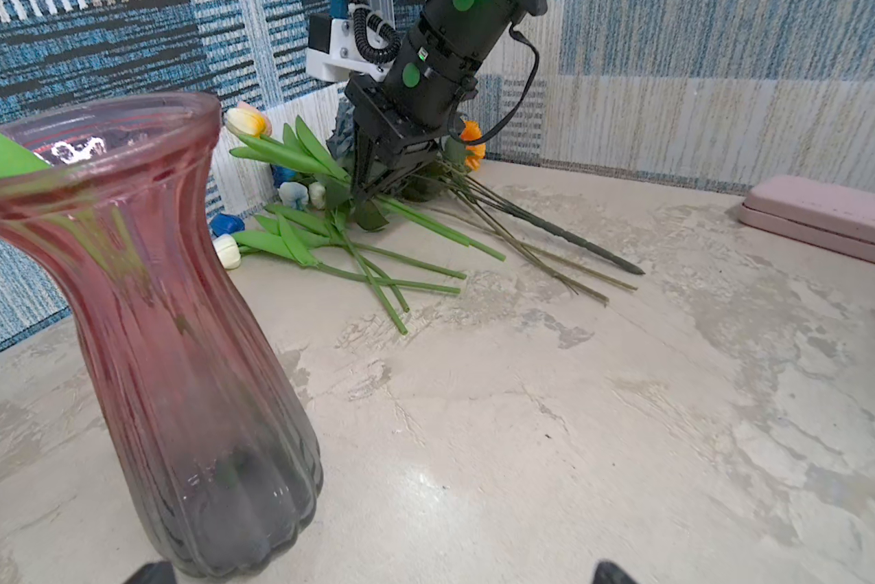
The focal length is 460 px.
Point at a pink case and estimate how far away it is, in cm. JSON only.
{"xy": [867, 236], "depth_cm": 39.2}
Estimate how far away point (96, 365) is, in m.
0.191
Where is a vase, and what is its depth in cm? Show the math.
Location: (213, 438)
Edge pixels: (57, 111), (192, 574)
Apparent span = √((192 - 57)² + (574 - 111)²) = 482 px
True span ≈ 21.8 cm
Depth = focal length · true span / apparent span = 460 · 21.8 / 482 = 20.8 cm
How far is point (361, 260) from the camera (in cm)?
49.8
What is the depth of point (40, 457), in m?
0.346
